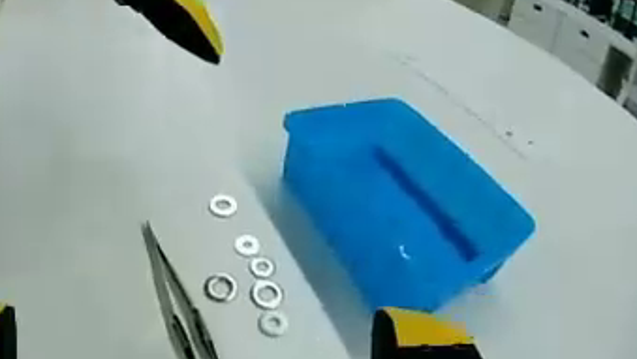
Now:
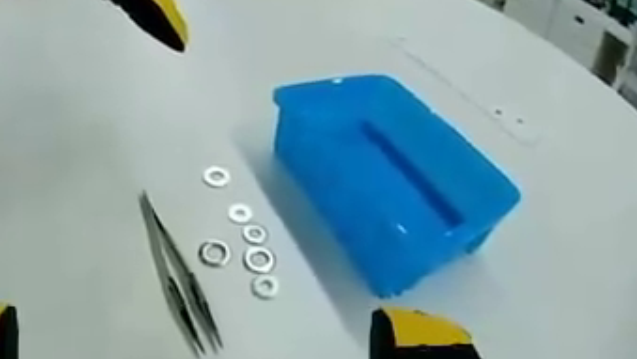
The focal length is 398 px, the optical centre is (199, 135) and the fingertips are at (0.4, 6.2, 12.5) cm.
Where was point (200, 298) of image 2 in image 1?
[205, 335]
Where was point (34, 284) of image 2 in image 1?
[34, 313]
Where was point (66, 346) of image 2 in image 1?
out of view
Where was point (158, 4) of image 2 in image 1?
[187, 10]
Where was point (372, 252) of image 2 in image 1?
[384, 284]
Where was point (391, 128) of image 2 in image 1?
[404, 154]
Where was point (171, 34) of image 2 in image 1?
[204, 44]
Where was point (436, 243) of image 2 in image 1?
[449, 275]
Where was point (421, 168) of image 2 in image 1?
[435, 196]
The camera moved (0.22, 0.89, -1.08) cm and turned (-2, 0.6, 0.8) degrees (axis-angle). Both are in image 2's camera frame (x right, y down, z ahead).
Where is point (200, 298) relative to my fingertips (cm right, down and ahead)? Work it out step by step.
In image 1: (205, 335)
Lens distortion: too large to triangulate
Estimated depth ≈ 20.7 cm
Right of the camera ≈ 0.1 cm
Down from the camera ≈ 9.0 cm
Offset = (right, down, depth) − fingertips = (0.1, 9.0, 20.7) − (0.4, 6.2, 12.5) = (-0.3, 2.8, 8.2) cm
Between the fingers? no
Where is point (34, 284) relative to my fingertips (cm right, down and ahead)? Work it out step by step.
In image 1: (34, 313)
Lens distortion: too large to triangulate
Estimated depth ≈ 20.5 cm
Right of the camera ≈ -9.5 cm
Down from the camera ≈ 8.7 cm
Offset = (right, down, depth) − fingertips = (-9.5, 8.7, 20.5) − (0.4, 6.2, 12.5) = (-9.9, 2.5, 8.0) cm
Between the fingers? no
